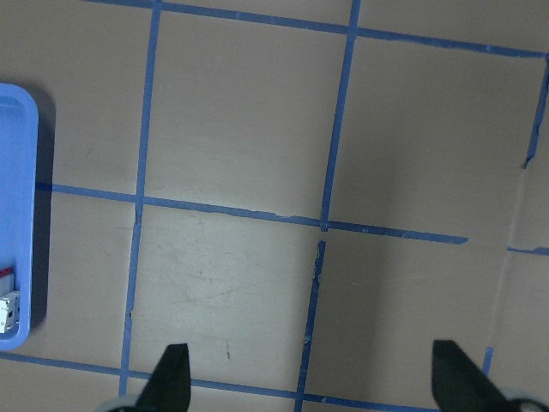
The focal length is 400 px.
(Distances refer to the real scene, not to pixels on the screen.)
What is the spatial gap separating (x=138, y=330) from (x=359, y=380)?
30.7cm

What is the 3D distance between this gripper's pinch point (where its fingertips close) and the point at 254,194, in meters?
0.36

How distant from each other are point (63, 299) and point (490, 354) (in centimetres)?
57.5

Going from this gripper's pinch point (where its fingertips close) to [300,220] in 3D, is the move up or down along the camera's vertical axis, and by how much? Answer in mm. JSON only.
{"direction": "up", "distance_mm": 41}

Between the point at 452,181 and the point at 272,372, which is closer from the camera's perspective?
the point at 452,181

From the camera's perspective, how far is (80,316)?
53.8cm

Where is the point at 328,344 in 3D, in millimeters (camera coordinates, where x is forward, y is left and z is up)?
(532, -70, -183)

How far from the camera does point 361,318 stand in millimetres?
527

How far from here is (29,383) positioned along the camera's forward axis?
0.55 m

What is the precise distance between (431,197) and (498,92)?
151mm

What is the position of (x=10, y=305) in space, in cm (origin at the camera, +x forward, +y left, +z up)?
(50.8, 34.1, -12.5)

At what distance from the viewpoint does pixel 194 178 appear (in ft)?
1.68

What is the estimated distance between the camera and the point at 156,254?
525 millimetres

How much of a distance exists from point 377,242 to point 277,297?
0.15m

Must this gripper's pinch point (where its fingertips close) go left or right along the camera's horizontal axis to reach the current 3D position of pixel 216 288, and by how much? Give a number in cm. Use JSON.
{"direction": "left", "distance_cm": 9.2}

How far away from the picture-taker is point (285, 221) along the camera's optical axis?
515 millimetres

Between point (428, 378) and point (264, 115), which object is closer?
point (264, 115)

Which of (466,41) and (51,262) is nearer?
(466,41)

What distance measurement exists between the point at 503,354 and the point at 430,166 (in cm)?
27.2

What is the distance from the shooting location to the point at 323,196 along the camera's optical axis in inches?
20.06

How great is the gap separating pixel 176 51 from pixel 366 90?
0.24 meters

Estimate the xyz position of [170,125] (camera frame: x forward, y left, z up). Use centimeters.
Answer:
(50.5, 13.5, 10.4)

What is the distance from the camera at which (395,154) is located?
19.71 inches

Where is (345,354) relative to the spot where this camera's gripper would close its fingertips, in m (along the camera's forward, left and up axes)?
(0.373, -0.079, -0.139)

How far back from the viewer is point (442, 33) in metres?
0.48
